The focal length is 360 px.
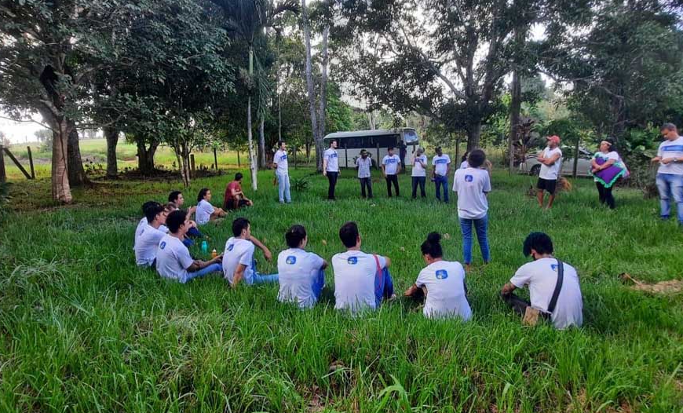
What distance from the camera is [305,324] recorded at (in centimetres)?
279

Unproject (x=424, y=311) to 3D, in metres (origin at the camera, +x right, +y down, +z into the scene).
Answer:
(0.75, 0.95, 3.31)

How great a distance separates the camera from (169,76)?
11278 mm

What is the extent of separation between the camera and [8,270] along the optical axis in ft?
13.4

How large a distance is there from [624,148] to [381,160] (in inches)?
503

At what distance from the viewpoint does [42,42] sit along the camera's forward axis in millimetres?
8071

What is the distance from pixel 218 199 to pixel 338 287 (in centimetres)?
867

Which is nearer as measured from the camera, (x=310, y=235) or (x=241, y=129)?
(x=310, y=235)

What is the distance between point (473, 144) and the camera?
1517 centimetres

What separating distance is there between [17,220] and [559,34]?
15624 mm

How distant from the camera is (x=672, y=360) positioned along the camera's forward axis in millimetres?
2510

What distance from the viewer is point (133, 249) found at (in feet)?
17.3

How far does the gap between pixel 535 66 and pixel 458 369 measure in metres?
12.8

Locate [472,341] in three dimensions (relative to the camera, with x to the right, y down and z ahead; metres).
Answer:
(0.95, 0.98, 2.64)

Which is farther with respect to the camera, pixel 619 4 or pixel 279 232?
pixel 619 4

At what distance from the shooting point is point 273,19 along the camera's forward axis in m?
14.2

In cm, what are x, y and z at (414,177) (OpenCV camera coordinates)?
(223, -87, 1108)

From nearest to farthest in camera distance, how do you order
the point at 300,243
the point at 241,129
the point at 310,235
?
the point at 300,243 → the point at 310,235 → the point at 241,129

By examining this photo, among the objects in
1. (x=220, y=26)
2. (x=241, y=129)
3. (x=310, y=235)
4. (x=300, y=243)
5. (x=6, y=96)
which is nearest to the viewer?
(x=300, y=243)

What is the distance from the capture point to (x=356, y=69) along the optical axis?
621 inches

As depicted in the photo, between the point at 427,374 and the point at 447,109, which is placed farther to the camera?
the point at 447,109

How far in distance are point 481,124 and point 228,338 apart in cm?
1466

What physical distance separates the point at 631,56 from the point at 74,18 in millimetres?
15145
